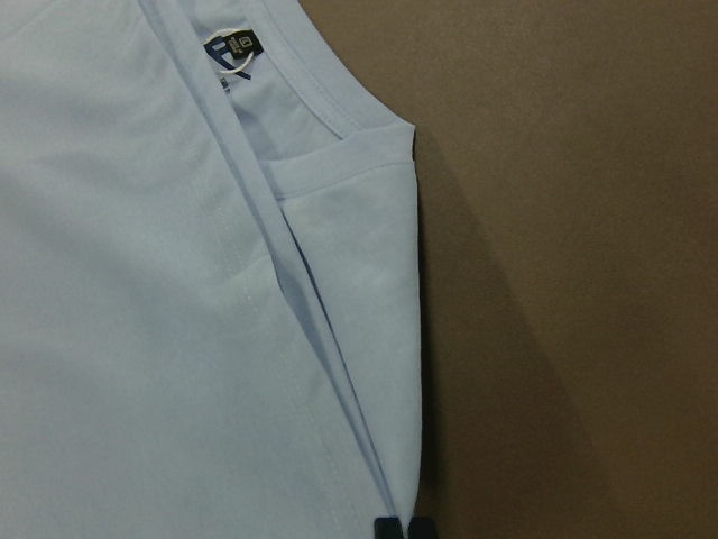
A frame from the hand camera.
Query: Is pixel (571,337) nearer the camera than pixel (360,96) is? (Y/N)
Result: Y
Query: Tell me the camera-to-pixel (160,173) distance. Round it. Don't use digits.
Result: twenty-five centimetres
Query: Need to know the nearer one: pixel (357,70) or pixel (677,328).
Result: pixel (677,328)
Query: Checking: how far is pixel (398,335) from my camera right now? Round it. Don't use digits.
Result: twenty centimetres
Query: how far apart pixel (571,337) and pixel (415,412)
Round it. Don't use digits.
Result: six centimetres
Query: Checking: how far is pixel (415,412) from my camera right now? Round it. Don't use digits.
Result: eighteen centimetres
